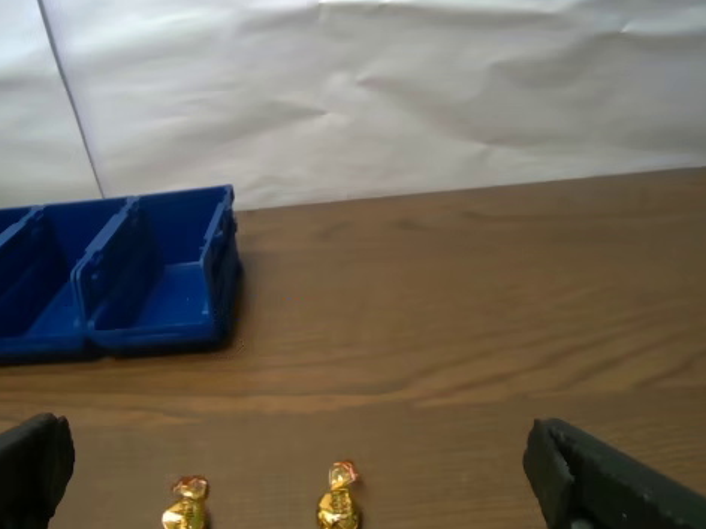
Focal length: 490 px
Operator: depth from camera for the spot at pixel column 226, row 245
Robot: About 41.8 centimeters
Operator: depth from camera for the worktop @ column 501, row 325
Robot: About 39.3 centimeters
Operator: depth from camera for the spot at pixel column 697, row 434
Robot: About 30.0 centimeters
Operator: depth from camera for the spot at pixel column 326, row 150
Robot: About 58.4 centimeters
Operator: depth from camera for the spot at pixel column 555, row 446
Robot: About 9.4 centimeters
Operator: depth from camera for the spot at pixel column 258, row 277
Robot: About 47.6 centimeters
Operator: Tell me how much more distant the spot at pixel column 6, row 299 is than the spot at pixel column 373, row 408.
Robot: About 6.3 centimeters
Operator: If I drew a straight line from the spot at pixel column 326, row 150 to the worktop @ column 501, row 325, how long would it be?
Robot: About 30.2 centimeters
